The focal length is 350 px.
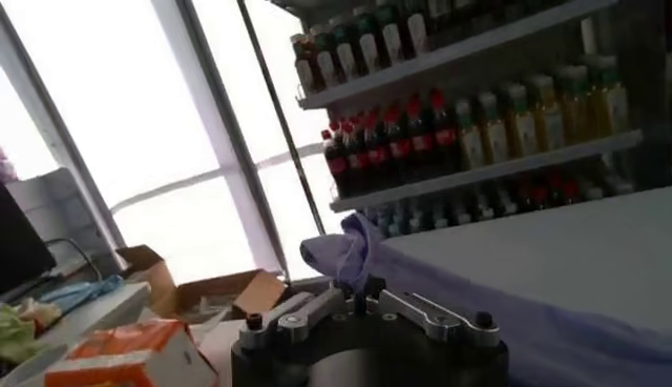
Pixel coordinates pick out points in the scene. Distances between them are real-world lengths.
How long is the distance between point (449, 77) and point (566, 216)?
3.062 feet

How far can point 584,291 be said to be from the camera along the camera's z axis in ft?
1.157

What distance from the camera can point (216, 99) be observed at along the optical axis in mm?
1881

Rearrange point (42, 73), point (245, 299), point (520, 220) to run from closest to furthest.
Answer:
1. point (520, 220)
2. point (245, 299)
3. point (42, 73)

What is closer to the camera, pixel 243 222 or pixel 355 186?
pixel 355 186

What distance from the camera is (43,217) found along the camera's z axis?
2.118 m

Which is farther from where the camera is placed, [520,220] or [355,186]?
[355,186]

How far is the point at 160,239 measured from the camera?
7.636ft

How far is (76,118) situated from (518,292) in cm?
264.0

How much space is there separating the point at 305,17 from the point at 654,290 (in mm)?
1367

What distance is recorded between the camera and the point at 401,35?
1010mm

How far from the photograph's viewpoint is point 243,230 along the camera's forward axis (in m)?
2.167

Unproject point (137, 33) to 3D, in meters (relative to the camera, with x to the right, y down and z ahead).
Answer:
(-1.109, -0.895, 1.871)

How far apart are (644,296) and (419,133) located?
778 millimetres

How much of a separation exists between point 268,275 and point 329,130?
4.068 ft

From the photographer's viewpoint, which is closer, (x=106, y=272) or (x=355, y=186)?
(x=355, y=186)

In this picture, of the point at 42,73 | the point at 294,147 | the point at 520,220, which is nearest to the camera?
the point at 520,220

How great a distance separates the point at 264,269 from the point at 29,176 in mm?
1734

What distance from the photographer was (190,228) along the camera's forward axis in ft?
7.382

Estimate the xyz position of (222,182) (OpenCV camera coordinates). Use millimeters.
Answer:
(-708, -86, 2082)

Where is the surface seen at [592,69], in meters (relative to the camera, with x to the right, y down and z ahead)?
(0.679, -0.339, 0.913)

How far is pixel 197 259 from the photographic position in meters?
2.324

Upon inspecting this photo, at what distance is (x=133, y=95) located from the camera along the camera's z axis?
2007 mm
